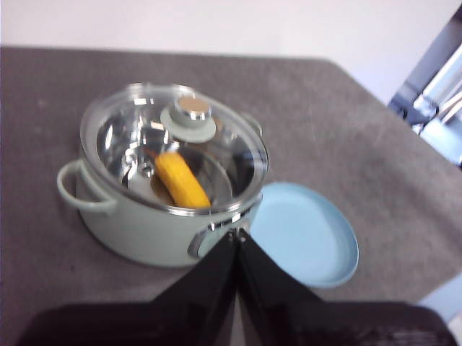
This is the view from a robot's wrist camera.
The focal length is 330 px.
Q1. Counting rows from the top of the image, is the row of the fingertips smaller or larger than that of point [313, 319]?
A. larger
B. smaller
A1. B

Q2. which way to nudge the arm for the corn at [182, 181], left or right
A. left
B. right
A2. A

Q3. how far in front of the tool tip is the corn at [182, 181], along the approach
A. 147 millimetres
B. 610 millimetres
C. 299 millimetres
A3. C

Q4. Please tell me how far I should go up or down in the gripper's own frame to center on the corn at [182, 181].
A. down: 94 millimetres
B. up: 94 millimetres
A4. A

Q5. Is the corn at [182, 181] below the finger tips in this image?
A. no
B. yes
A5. A

